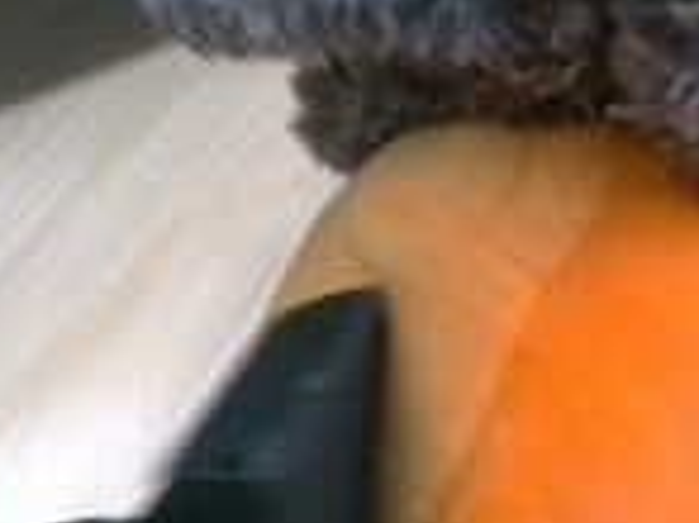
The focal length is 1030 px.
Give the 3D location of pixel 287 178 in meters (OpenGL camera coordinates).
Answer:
(-0.014, 0.021, -0.269)

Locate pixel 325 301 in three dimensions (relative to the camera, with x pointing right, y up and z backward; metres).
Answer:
(-0.002, -0.003, -0.088)

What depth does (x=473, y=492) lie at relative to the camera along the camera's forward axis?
0.076m

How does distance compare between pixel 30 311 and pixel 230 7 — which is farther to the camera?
pixel 30 311

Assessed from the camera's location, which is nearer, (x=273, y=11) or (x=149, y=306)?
(x=273, y=11)

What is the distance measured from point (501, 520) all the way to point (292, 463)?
0.061 feet

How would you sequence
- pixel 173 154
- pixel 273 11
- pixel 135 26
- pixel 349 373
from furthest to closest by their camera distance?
pixel 135 26, pixel 173 154, pixel 273 11, pixel 349 373

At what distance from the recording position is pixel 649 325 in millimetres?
85

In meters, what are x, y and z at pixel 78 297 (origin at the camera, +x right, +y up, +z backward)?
(-0.060, -0.008, -0.253)

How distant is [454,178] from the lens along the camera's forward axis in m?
0.096

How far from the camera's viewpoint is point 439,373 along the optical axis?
81mm

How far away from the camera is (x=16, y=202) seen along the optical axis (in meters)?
0.274

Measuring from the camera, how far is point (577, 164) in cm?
9.3

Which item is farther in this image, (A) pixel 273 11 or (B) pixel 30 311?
(B) pixel 30 311

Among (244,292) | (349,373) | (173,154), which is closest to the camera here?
(349,373)

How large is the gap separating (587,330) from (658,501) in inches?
0.63

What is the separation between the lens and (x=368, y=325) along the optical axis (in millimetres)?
83

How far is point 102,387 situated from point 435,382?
0.549 ft

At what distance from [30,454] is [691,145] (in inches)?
7.16

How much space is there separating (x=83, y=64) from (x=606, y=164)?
0.756 feet

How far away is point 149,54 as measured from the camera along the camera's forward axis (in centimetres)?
30.2

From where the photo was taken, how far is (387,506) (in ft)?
0.264
